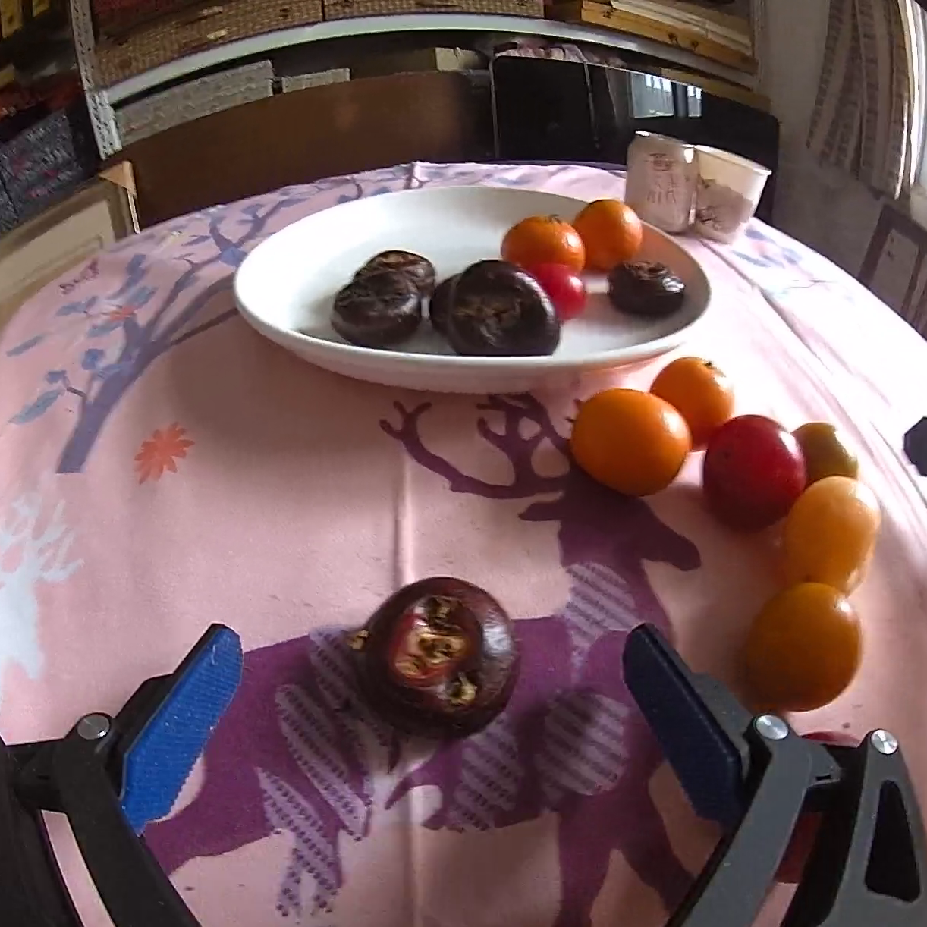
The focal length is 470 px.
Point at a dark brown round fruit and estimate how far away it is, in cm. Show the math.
Pixel: (439, 648)
Endpoints: (357, 669), (516, 646)
Span in pixels = sqrt((516 - 357)**2 + (669 - 646)**2) = 161 px
Real span ~ 3.8 cm
Depth = focal length * real span / span in pixels = 470 * 3.8 / 161 = 11.1 cm
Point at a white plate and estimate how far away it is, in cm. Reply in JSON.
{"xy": [287, 282], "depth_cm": 23.6}
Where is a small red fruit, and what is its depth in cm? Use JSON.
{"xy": [755, 460], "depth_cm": 12.3}
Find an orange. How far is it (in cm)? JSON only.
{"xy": [629, 440], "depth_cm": 13.6}
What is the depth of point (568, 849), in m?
0.088
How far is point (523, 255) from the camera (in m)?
0.216
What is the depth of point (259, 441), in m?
0.180
